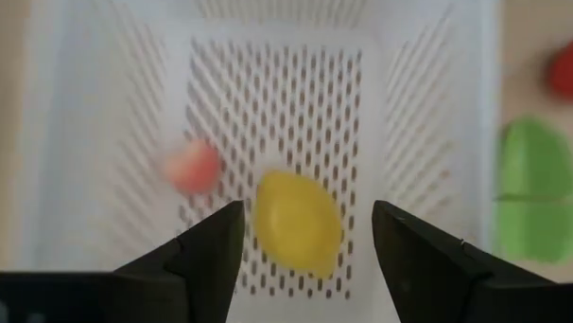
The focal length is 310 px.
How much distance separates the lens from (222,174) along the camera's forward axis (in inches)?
7.01

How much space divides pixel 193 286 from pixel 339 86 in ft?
0.495

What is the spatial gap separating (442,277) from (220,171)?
0.441 ft

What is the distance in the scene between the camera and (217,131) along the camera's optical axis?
7.16 inches

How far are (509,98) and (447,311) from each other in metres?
0.177

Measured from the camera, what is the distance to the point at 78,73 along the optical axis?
113 millimetres

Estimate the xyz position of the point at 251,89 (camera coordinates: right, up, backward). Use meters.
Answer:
(-0.021, 0.043, -0.183)

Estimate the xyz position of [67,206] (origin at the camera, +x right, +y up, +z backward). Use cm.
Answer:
(-8.2, -1.7, -11.2)

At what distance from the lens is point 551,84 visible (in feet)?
0.613

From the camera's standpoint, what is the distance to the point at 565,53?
180mm

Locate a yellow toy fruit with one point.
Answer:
[297, 223]

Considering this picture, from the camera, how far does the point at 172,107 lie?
17.8cm

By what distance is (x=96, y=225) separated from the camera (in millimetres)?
125

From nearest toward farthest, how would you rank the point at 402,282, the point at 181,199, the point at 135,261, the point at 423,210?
the point at 135,261
the point at 402,282
the point at 423,210
the point at 181,199

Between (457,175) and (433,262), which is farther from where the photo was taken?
(457,175)

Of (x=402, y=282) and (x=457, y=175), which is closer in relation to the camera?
(x=402, y=282)

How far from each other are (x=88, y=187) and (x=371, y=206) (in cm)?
14.1

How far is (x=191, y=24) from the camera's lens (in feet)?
0.578
